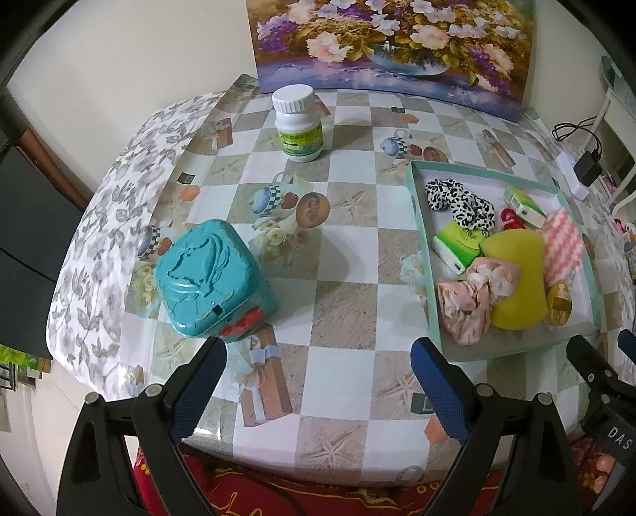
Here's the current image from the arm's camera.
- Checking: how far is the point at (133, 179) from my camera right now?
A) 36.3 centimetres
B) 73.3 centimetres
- A) 36.3 centimetres
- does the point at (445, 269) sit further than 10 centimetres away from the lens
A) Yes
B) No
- A) Yes
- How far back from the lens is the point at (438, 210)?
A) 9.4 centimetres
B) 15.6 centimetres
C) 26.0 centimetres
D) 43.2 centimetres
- C) 26.0 centimetres
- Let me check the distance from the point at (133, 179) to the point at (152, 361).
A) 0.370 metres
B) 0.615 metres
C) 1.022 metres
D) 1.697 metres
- A) 0.370 metres
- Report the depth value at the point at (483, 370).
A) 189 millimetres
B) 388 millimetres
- A) 189 millimetres
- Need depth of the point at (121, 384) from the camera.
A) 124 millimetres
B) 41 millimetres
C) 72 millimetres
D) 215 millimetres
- D) 215 millimetres
